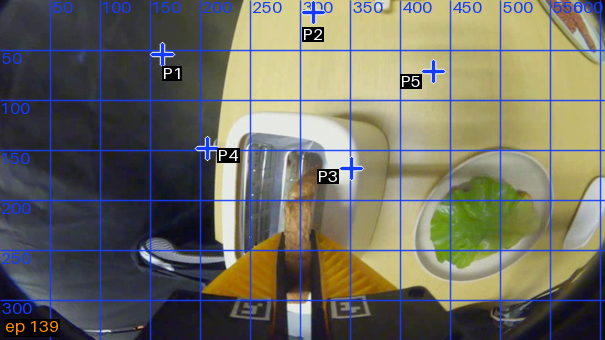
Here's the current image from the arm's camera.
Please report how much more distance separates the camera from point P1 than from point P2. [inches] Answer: 4.3 inches
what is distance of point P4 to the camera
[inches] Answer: 26.9 inches
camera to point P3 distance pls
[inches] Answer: 5.9 inches
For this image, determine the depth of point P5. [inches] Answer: 9.6 inches
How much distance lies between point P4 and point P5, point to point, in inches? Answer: 25.7 inches
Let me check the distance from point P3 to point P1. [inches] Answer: 22.0 inches
